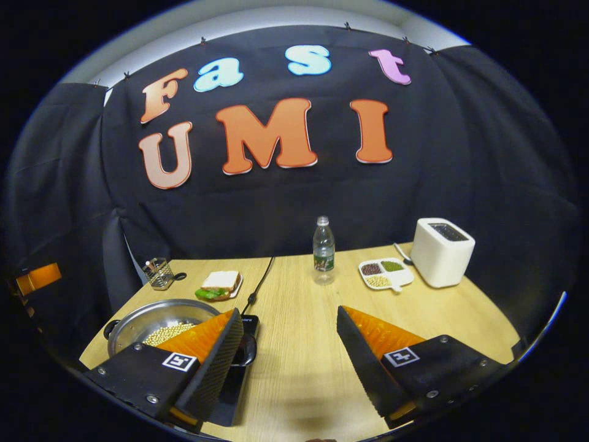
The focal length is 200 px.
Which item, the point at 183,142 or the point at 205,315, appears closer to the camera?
the point at 205,315

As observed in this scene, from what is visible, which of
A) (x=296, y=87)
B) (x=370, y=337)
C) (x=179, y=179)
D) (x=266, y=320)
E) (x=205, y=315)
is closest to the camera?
(x=370, y=337)

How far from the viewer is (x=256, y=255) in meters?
0.845

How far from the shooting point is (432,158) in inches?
27.06

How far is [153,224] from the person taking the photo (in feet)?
2.670

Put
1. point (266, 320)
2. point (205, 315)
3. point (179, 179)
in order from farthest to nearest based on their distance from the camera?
point (179, 179)
point (266, 320)
point (205, 315)

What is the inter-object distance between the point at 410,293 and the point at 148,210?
1.133m

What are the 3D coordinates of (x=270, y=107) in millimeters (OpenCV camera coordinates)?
(-88, -498, 643)

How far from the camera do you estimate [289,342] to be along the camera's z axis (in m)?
0.348

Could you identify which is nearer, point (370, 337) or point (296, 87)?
point (370, 337)

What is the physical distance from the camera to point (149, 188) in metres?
0.740

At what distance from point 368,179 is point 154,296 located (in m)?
0.920

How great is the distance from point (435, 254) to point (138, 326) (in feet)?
2.495

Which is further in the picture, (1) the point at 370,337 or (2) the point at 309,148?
(2) the point at 309,148

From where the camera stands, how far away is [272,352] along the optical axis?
322mm

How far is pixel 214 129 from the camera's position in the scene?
0.663 m

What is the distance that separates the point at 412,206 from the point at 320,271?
22.26 inches

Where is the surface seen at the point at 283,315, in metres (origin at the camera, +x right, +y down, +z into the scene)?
(-0.024, 0.266, 0.438)

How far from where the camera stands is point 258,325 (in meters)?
0.372

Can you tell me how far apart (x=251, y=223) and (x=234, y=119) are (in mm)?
487

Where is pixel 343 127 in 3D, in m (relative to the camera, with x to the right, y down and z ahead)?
(0.194, -0.414, 0.676)

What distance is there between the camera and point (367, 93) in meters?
0.618

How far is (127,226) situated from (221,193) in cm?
61.9
